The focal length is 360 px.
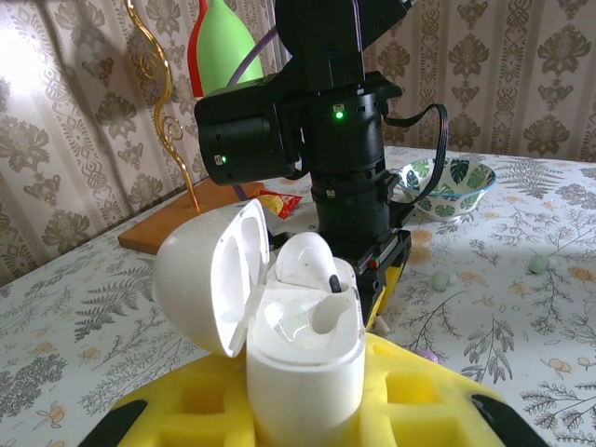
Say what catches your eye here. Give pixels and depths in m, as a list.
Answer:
- open charging case (302, 353): 0.055 m

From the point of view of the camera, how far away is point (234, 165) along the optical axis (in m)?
0.254

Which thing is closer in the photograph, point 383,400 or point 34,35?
point 383,400

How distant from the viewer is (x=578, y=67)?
1.853 ft

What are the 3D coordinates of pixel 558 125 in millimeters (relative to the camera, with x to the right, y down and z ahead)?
(440, -169, 615)

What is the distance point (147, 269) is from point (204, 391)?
43.8 cm

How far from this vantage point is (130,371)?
0.325 metres

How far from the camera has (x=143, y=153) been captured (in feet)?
2.047

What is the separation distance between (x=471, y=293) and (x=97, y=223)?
1.797 ft

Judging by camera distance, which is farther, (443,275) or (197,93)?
(197,93)

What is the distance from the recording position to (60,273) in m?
0.486

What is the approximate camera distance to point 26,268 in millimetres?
509

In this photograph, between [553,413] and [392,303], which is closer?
[553,413]

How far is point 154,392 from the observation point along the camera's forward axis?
6.3 cm

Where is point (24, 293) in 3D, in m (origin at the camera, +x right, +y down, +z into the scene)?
(-0.351, 0.088, 0.455)

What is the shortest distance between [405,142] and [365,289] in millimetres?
592

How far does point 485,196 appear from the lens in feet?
1.696

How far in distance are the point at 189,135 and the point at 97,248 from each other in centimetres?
27.5
